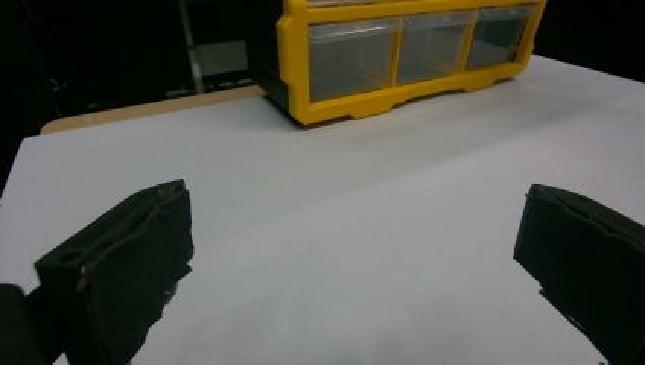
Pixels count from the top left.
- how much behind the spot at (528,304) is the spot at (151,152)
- 13.6 cm.
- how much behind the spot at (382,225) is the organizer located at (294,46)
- 6.3 cm.
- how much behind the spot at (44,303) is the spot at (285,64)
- 26.4 cm.
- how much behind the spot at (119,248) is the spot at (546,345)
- 11.2 cm.
